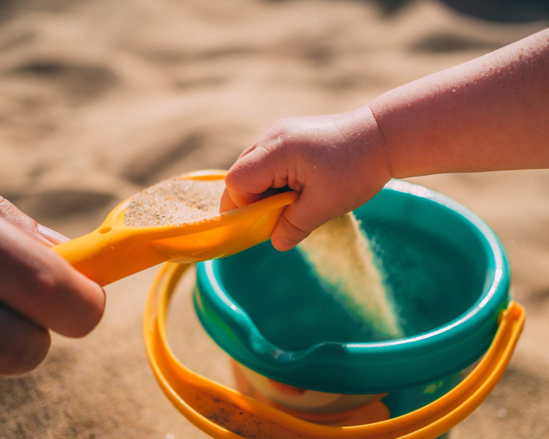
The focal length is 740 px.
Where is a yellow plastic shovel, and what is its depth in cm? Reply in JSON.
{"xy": [171, 240], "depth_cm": 33.0}
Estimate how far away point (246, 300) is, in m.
0.418
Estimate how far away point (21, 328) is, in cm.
28.9
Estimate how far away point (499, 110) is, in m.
0.338
